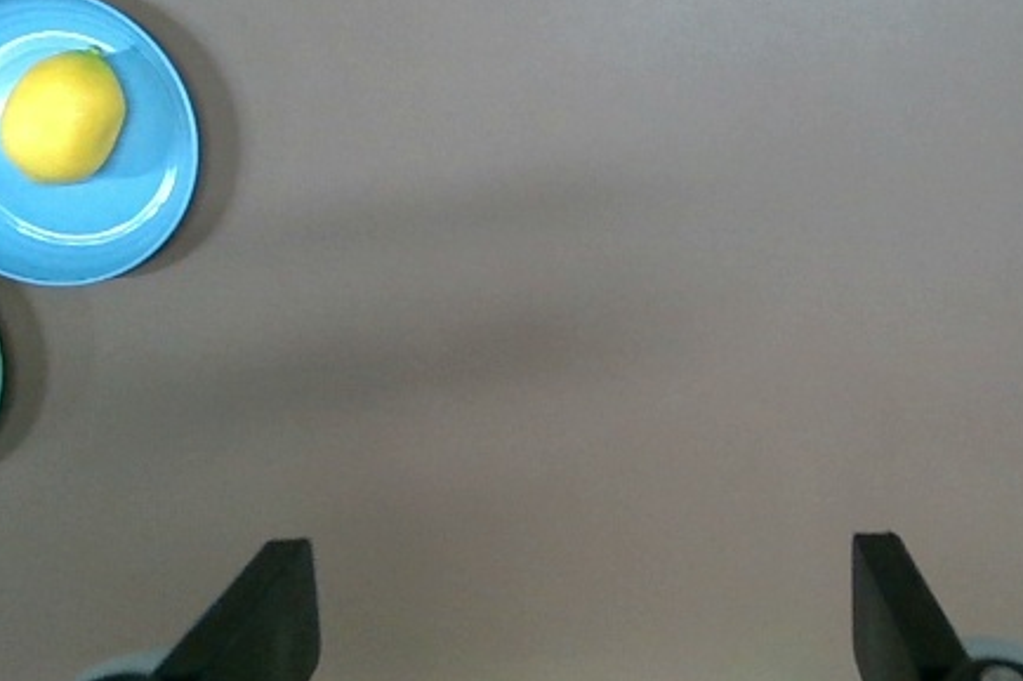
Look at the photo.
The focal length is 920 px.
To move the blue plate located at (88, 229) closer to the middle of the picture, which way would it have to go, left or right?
Right
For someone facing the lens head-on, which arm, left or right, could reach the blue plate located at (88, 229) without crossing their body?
Right
